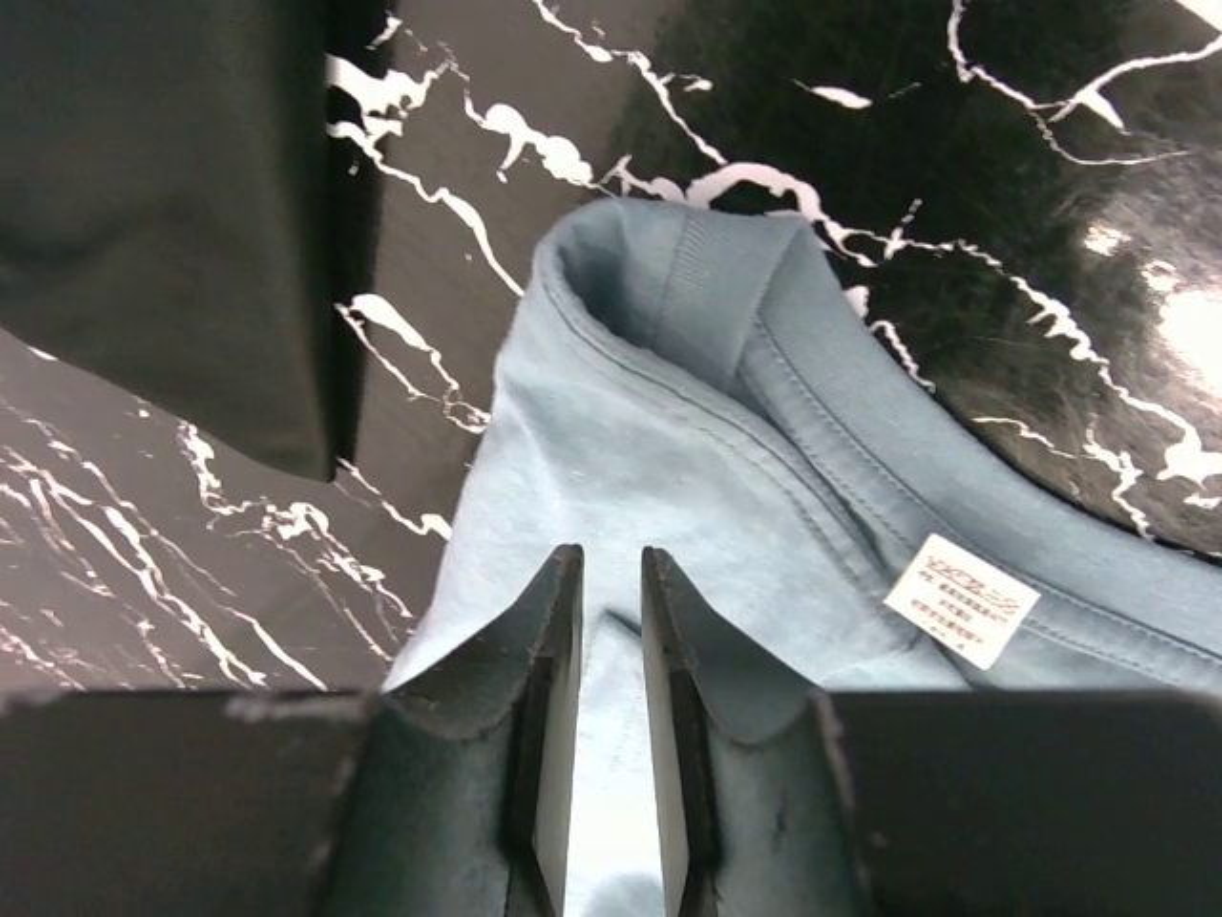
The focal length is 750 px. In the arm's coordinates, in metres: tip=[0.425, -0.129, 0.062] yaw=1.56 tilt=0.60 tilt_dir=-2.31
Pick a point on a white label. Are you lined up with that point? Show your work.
White label: pixel (951, 593)
Going straight down, the gripper lands at: (676, 488)
Offset right in the picture ≈ 0.062 m
Offset up in the picture ≈ -0.012 m
Picture right, in the arm's axes = (cos(yaw), sin(yaw)) = (cos(1.56), sin(1.56)) = (0.011, 1.000)
Picture up, in the arm's axes = (-sin(yaw), cos(yaw)) = (-1.000, 0.011)
Move = offset right · picture right + offset up · picture up = 0.062 · (0.011, 1.000) + (-0.012) · (-1.000, 0.011) = (0.013, 0.062) m
Target = tip + move = (0.425, -0.129) + (0.013, 0.062) = (0.438, -0.067) m
Distance to move = √(0.013² + 0.062²) = 0.063 m
Lined up (within 0.02 m)? 0.063 ≥ 0.02, so no
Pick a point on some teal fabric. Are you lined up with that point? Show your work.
Teal fabric: pixel (697, 402)
Going straight down, the gripper lands at: (676, 488)
Offset right in the picture ≈ 0.005 m
Offset up in the picture ≈ 0.023 m
Picture right, in the arm's axes = (cos(yaw), sin(yaw)) = (cos(1.56), sin(1.56)) = (0.011, 1.000)
Picture up, in the arm's axes = (-sin(yaw), cos(yaw)) = (-1.000, 0.011)
Move = offset right · picture right + offset up · picture up = 0.005 · (0.011, 1.000) + 0.023 · (-1.000, 0.011) = (-0.023, 0.005) m
Target = tip + move = (0.425, -0.129) + (-0.023, 0.005) = (0.402, -0.124) m
Distance to move = √((-0.023)² + 0.005²) = 0.024 m
Lined up (within 0.02 m)? 0.024 ≥ 0.02, so no
